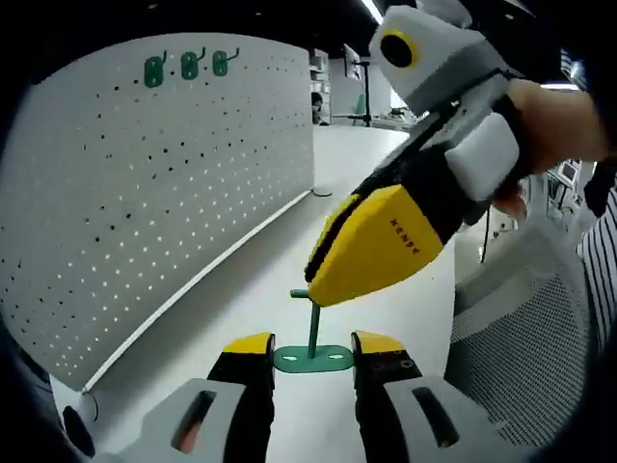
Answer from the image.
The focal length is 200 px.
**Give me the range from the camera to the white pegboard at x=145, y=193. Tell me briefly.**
185mm or so.

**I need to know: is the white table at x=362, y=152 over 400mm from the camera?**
yes

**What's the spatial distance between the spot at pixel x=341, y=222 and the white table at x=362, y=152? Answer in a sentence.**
It's about 875mm.

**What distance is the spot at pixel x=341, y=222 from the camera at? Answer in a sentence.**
The spot at pixel x=341, y=222 sits about 90mm away.

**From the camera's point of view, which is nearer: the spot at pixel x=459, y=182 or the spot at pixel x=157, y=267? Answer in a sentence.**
I'd say the spot at pixel x=459, y=182.

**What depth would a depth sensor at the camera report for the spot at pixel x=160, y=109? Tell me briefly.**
159mm from the camera.

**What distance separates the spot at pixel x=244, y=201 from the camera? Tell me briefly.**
Depth: 342mm.

